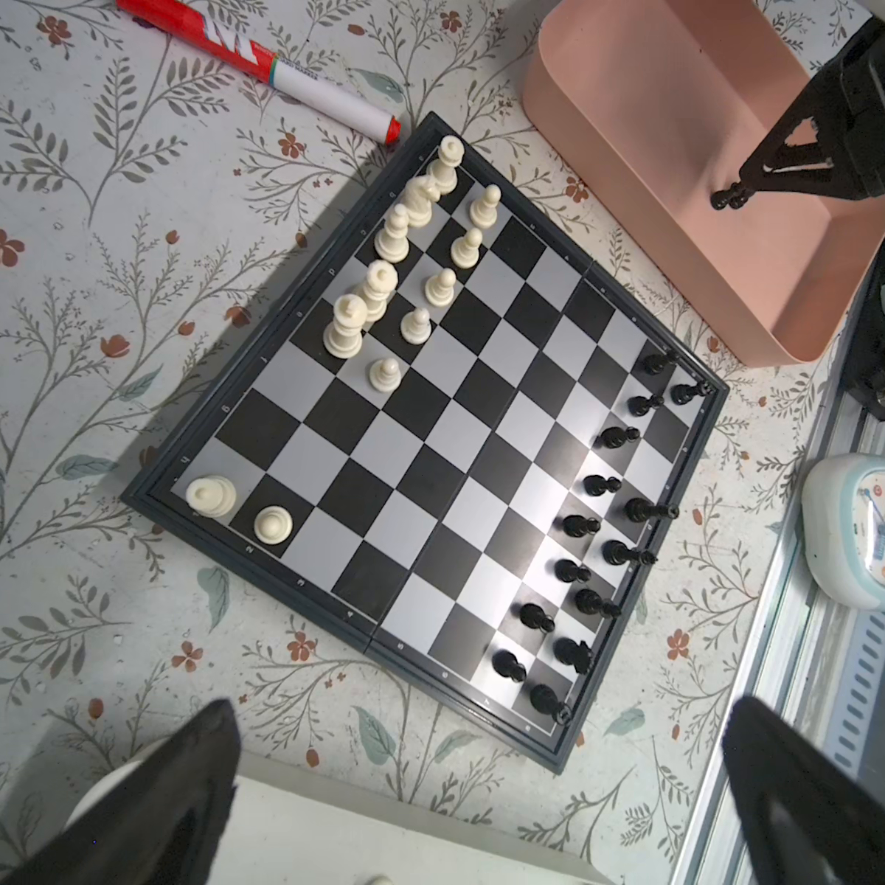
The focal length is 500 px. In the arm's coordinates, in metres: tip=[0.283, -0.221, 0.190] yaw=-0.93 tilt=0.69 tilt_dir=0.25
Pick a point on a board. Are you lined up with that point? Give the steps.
Board: at (424, 481)
Going straight down, the gripper lands at: (378, 607)
Error right in the image ≈ 0.021 m
Error up in the image ≈ 0.059 m
Image right, in the arm's axes = (cos(yaw), sin(yaw)) = (cos(-0.93), sin(-0.93)) = (0.598, -0.802)
Image up, in the arm's axes = (-sin(yaw), cos(yaw)) = (0.802, 0.598)
Move = error right × image right + error up × image up = 0.021 × (0.598, -0.802) + 0.059 × (0.802, 0.598) = (0.060, 0.018) m
Target = tip + move = (0.283, -0.221) + (0.060, 0.018) = (0.343, -0.203) m
Length of the move = √(0.060² + 0.018²) = 0.063 m
Lined up (within 0.02 m)? 0.063 ≥ 0.02, so no
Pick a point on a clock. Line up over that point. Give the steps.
Clock: at (866, 502)
Going straight down, the gripper lands at: (378, 607)
Error right in the image ≈ 0.344 m
Error up in the image ≈ 0.053 m
Image right, in the arm's axes = (cos(yaw), sin(yaw)) = (cos(-0.93), sin(-0.93)) = (0.598, -0.802)
Image up, in the arm's axes = (-sin(yaw), cos(yaw)) = (0.802, 0.598)
Move = error right × image right + error up × image up = 0.344 × (0.598, -0.802) + 0.053 × (0.802, 0.598) = (0.248, -0.244) m
Target = tip + move = (0.283, -0.221) + (0.248, -0.244) = (0.531, -0.465) m
Length of the move = √(0.248² + (-0.244)²) = 0.348 m
Lined up before moving (within 0.02 m)? 0.348 ≥ 0.02, so no
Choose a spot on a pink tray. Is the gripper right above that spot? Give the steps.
Pink tray: at (660, 84)
Going straight down, the gripper lands at: (378, 607)
Error right in the image ≈ 0.197 m
Error up in the image ≈ 0.342 m
Image right, in the arm's axes = (cos(yaw), sin(yaw)) = (cos(-0.93), sin(-0.93)) = (0.598, -0.802)
Image up, in the arm's axes = (-sin(yaw), cos(yaw)) = (0.802, 0.598)
Move = error right × image right + error up × image up = 0.197 × (0.598, -0.802) + 0.342 × (0.802, 0.598) = (0.392, 0.047) m
Target = tip + move = (0.283, -0.221) + (0.392, 0.047) = (0.675, -0.174) m
Length of the move = √(0.392² + 0.047²) = 0.395 m
Lined up (within 0.02 m)? 0.395 ≥ 0.02, so no
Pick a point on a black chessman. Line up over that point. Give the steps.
Black chessman: at (571, 653)
Going straight down, the gripper lands at: (378, 607)
Error right in the image ≈ 0.101 m
Error up in the image ≈ -0.025 m
Image right, in the arm's axes = (cos(yaw), sin(yaw)) = (cos(-0.93), sin(-0.93)) = (0.598, -0.802)
Image up, in the arm's axes = (-sin(yaw), cos(yaw)) = (0.802, 0.598)
Move = error right × image right + error up × image up = 0.101 × (0.598, -0.802) + (-0.025) × (0.802, 0.598) = (0.040, -0.096) m
Target = tip + move = (0.283, -0.221) + (0.040, -0.096) = (0.323, -0.317) m
Length of the move = √(0.040² + (-0.096)²) = 0.104 m
Lined up before moving (within 0.02 m)? 0.104 ≥ 0.02, so no
